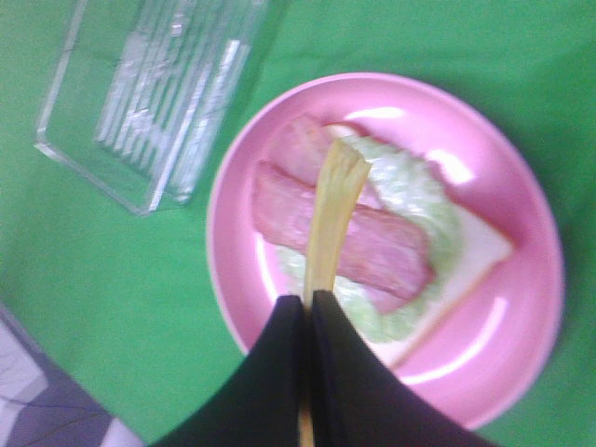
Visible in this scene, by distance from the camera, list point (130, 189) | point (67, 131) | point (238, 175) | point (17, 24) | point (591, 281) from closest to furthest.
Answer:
1. point (591, 281)
2. point (238, 175)
3. point (130, 189)
4. point (67, 131)
5. point (17, 24)

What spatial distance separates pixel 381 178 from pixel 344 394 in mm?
202

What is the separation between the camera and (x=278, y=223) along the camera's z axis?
0.296 metres

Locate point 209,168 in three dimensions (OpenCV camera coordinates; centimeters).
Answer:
(-6.8, -2.9, 35.4)

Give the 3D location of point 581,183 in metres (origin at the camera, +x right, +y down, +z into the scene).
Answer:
(0.148, -0.012, 0.245)

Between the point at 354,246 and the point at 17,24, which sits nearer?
the point at 354,246

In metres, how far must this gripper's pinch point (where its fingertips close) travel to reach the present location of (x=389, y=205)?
0.155

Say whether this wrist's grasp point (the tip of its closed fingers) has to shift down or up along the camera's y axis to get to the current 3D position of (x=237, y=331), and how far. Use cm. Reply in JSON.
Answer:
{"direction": "down", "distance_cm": 5.0}

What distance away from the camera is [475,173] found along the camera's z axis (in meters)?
0.261

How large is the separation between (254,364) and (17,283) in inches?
18.69

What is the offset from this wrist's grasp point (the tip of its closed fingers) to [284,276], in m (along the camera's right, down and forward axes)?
(-0.009, 0.016, 0.193)

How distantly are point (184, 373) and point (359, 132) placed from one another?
9.26 inches

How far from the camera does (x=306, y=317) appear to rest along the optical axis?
0.343ft

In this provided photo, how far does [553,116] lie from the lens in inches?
9.88

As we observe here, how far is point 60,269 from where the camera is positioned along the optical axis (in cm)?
43.9

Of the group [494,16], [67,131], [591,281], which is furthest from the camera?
[67,131]

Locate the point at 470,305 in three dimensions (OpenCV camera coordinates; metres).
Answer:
(0.098, 0.056, 0.265)

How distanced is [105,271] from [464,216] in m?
0.308

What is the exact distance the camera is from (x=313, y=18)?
1.020 ft

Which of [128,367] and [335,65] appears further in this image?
[128,367]

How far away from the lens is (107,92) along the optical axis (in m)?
0.395

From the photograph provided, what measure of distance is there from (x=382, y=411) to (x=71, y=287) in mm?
428

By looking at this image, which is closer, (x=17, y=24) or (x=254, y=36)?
(x=254, y=36)

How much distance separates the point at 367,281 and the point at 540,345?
0.091 meters

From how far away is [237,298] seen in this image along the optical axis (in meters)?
0.314

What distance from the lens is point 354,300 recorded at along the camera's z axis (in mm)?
274

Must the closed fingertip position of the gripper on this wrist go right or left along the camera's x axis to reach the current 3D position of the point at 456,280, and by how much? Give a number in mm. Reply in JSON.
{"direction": "right", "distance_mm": 85}
